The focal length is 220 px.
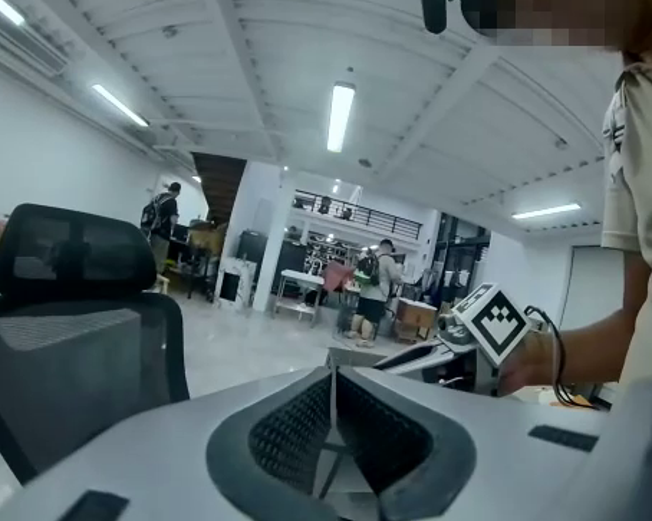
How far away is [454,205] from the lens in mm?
3792

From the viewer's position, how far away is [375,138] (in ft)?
8.89

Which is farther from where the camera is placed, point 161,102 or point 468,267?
point 468,267

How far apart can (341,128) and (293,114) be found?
0.88 metres

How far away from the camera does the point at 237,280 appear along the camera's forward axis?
325.1cm

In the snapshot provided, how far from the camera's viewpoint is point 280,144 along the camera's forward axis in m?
3.51

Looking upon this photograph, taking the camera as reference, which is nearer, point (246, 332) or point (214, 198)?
point (246, 332)

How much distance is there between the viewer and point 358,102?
210.1 centimetres

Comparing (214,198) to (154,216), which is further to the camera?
(214,198)

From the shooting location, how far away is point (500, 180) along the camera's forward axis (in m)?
2.60

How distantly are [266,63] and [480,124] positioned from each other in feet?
7.69

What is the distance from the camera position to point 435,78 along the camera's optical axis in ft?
4.79

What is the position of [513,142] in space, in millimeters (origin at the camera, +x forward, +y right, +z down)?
(1805, 2127, -1343)

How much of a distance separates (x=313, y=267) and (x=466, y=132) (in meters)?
3.55

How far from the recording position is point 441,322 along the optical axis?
26.8 centimetres

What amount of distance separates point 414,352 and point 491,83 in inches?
91.52

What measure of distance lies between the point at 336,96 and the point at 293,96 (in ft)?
2.85

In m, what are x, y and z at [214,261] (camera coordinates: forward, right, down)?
(3.803, -2.085, 0.029)

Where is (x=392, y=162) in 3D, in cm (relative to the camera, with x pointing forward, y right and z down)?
(298.1, 99.4, -146.2)

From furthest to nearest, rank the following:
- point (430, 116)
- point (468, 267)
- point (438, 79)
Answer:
1. point (468, 267)
2. point (430, 116)
3. point (438, 79)

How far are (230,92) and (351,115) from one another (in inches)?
62.96

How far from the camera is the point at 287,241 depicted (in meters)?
4.03

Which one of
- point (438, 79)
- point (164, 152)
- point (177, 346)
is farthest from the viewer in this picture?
point (164, 152)
